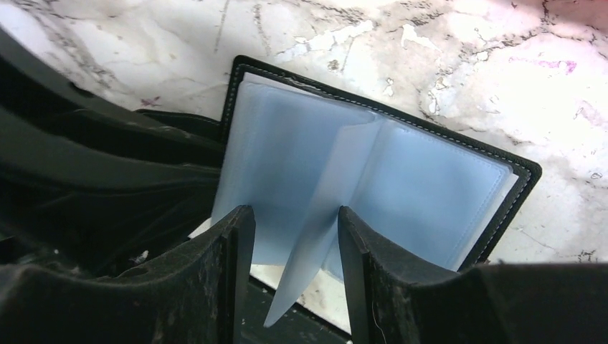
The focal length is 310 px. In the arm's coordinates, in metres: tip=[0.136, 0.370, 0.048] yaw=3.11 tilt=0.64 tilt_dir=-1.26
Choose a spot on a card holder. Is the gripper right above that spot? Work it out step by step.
Card holder: at (328, 150)
Where the gripper would land: (298, 208)
Offset right in the picture ≈ 0.015 m
Offset up in the picture ≈ 0.029 m
Picture right, in the arm's axes = (cos(yaw), sin(yaw)) = (cos(3.11), sin(3.11)) = (-1.000, 0.032)
Picture up, in the arm's axes = (-sin(yaw), cos(yaw)) = (-0.032, -1.000)
Move = offset right × picture right + offset up × picture up = 0.015 × (-1.000, 0.032) + 0.029 × (-0.032, -1.000) = (-0.016, -0.029) m
New position = tip + move = (0.136, 0.370) + (-0.016, -0.029) = (0.120, 0.341) m
Length of the move = √((-0.016)² + (-0.029)²) = 0.033 m
Lined up (within 0.02 m)? 0.033 ≥ 0.02, so no
